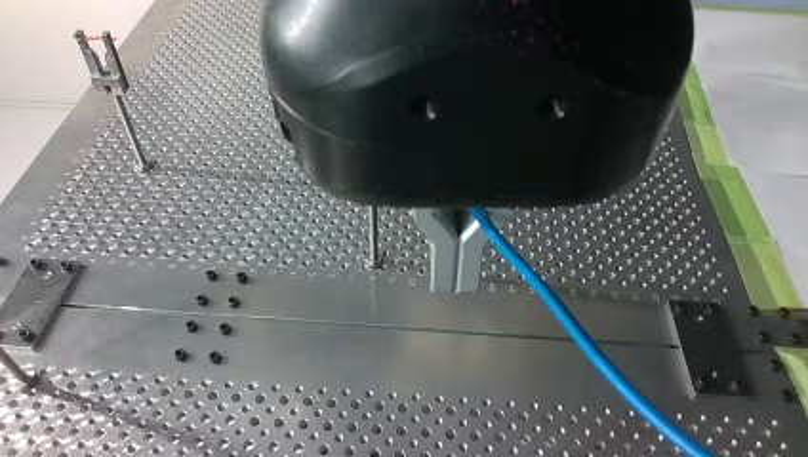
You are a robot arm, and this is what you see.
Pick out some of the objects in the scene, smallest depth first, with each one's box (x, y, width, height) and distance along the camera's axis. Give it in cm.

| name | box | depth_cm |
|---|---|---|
| black metal plate | [669, 301, 84, 97] | 52.7 |
| black metal plate | [0, 261, 82, 87] | 53.2 |
| metal post | [368, 206, 13, 62] | 58.7 |
| metal post | [114, 95, 37, 76] | 60.8 |

